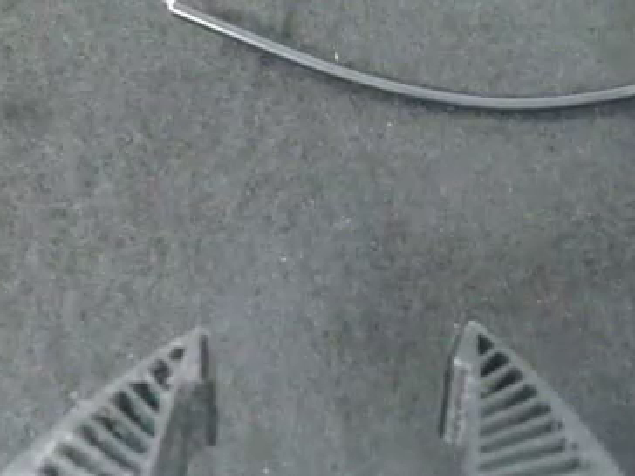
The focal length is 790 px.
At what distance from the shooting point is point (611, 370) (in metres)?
0.161

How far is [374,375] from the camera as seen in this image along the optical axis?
0.541ft

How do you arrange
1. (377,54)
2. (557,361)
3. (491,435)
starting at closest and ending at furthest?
1. (491,435)
2. (557,361)
3. (377,54)

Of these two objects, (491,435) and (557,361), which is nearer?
(491,435)

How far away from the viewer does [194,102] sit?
0.186 m

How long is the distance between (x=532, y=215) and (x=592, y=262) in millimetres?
15

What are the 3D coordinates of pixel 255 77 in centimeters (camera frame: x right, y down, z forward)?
(-1.5, -3.8, 18.6)

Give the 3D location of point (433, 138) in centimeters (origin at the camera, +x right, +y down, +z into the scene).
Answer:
(2.6, -2.2, 17.8)

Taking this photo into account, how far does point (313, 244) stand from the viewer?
17.4 centimetres

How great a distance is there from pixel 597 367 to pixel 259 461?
7.1 cm

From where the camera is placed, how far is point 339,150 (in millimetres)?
179

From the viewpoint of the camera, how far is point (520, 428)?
107 mm

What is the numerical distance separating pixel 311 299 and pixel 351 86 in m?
0.051

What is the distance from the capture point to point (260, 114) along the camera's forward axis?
0.602 ft

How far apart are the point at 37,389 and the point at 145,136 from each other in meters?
0.062

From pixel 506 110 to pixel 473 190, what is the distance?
0.020 meters

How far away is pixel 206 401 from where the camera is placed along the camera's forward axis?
0.124 meters

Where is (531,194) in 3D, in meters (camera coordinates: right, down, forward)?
(0.046, -0.009, 0.173)

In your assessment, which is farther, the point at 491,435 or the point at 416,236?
the point at 416,236

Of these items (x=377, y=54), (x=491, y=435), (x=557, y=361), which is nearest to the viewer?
(x=491, y=435)

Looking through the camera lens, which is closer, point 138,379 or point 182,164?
point 138,379

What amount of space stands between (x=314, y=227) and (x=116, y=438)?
0.081 meters

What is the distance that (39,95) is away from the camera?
0.625 ft
